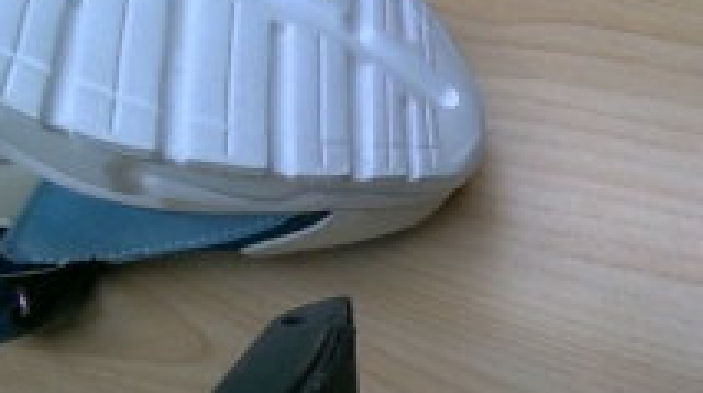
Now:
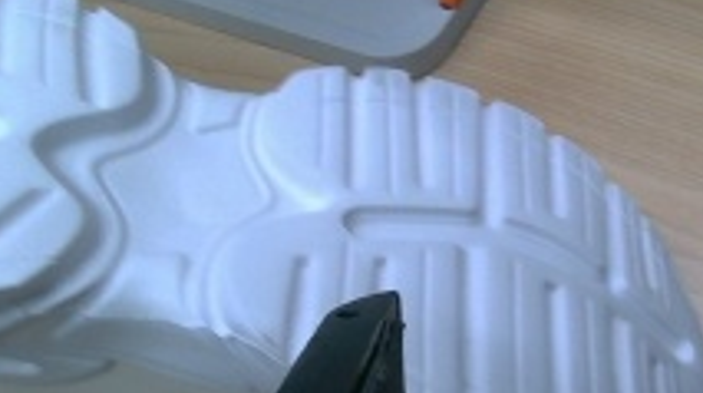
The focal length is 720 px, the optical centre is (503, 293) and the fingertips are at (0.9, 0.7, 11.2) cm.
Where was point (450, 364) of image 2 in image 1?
[151, 89]
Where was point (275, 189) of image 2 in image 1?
out of view
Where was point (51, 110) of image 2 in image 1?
out of view
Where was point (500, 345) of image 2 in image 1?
[212, 72]
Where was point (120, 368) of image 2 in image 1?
out of view
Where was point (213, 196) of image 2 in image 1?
out of view
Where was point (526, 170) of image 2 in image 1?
out of view
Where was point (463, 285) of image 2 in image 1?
[175, 25]
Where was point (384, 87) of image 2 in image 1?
out of view
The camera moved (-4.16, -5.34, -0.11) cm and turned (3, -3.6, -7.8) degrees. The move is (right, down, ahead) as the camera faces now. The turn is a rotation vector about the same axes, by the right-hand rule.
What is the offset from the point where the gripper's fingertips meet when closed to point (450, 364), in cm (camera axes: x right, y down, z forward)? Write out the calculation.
Same point in image 1: (151, 89)
Lens distortion: small
Without the rotation = (151, 89) rotated by (-3, 3.6, 7.8) degrees = (237, 93)
Disparity in y = 93 - 364 = -271 px
Pixels from centre = 93 - 293 = -200 px
Depth = (focal length * move down - pixels from centre * move ahead) / disparity = (720 * (-5.34) - (-200) * (-0.11)) / (-271) = (-3844.8 - 22) / (-271) = -3866.8 / (-271) = 14.3 cm
Right of the camera = (x - centre x) * depth / focal length = (450 - 503) * 14.3 / 720 = -1.1 cm
Down from the camera = (y - centre y) * depth / focal length = (364 - 293) * 14.3 / 720 = 1.4 cm
From the fingertips = (right, down, depth) - fingertips = (-1.1, 1.4, 14.3) - (0.9, 0.7, 11.2) = (-2.0, 0.7, 3.1) cm
Between the fingers? no
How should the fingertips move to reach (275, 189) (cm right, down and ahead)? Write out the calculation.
Same point in image 1: out of view, so can't triangulate
Depth by eye: about 15.4 cm
Right of the camera = (x - centre x) * depth / focal length = (275 - 503) * 15.4 / 720 = -4.9 cm
Down from the camera = (y - centre y) * depth / focal length = (189 - 293) * 15.4 / 720 = -2.2 cm
From the fingertips = (right, down, depth) - fingertips = (-4.9, -2.2, 15.4) - (0.9, 0.7, 11.2) = (-5.8, -2.9, 4.2) cm
Between the fingers? no
